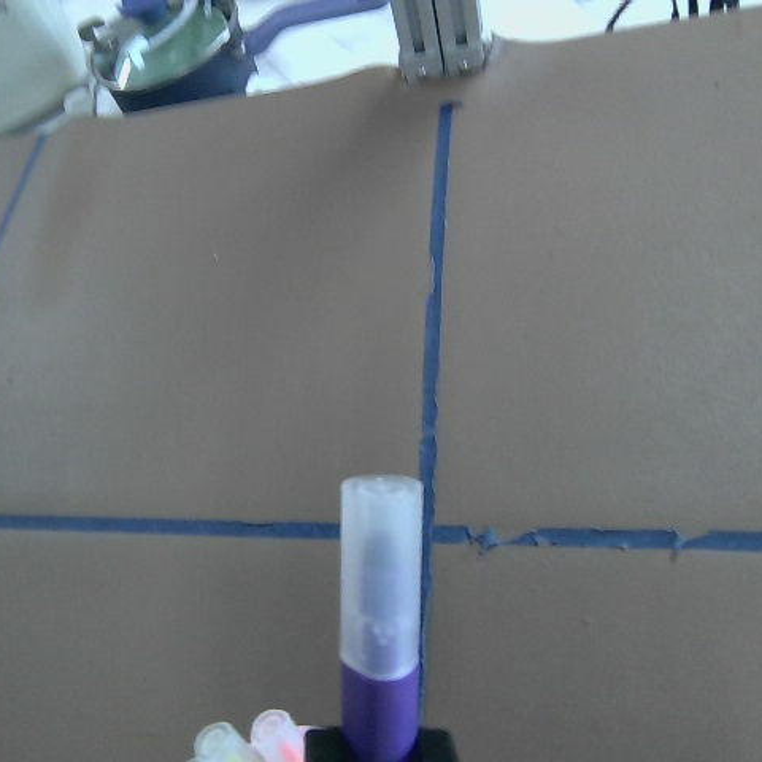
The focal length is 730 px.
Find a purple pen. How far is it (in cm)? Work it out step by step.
Pixel: (380, 527)
Opposite edges: (342, 618), (419, 619)
Size in the image = √((419 - 342)² + (619 - 618)²) = 77 px
Actual size ≈ 1.4 cm
Depth = focal length × actual size / size in the image = 730 × 1.4 / 77 = 13.3 cm
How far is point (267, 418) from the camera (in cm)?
47.0
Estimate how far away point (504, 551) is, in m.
0.380
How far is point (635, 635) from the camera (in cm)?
34.1
